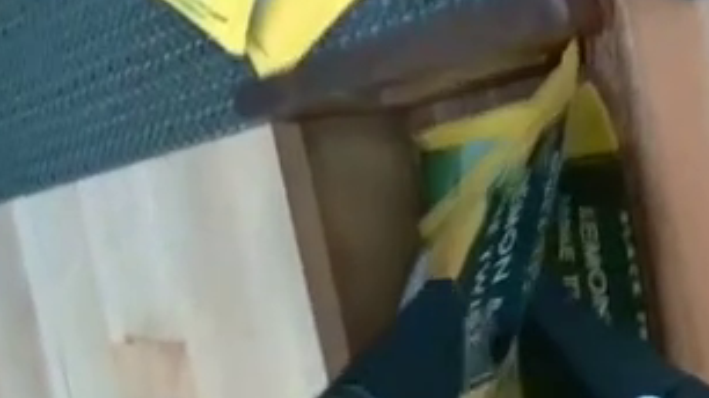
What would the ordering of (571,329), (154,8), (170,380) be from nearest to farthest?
(571,329), (154,8), (170,380)

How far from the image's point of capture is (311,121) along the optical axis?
0.152 metres

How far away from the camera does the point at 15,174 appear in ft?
1.029

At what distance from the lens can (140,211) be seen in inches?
10.58

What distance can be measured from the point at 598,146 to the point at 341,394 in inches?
2.45

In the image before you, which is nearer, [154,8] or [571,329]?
[571,329]

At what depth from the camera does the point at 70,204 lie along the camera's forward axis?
293 mm

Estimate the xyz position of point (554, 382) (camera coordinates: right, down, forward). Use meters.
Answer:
(0.023, 0.021, 0.084)

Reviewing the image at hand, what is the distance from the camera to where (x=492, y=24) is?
110mm

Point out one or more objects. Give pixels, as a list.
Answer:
- yellow bag (503, 220)

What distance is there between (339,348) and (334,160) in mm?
39

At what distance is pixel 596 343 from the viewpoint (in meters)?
0.081

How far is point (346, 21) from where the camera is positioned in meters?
0.201

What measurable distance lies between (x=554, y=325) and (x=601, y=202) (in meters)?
0.033

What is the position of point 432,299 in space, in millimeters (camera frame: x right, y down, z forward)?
(10, 13, 96)

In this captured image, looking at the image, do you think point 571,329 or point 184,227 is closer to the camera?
point 571,329

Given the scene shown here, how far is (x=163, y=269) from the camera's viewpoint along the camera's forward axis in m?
0.266

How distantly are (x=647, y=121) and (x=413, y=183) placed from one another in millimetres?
67
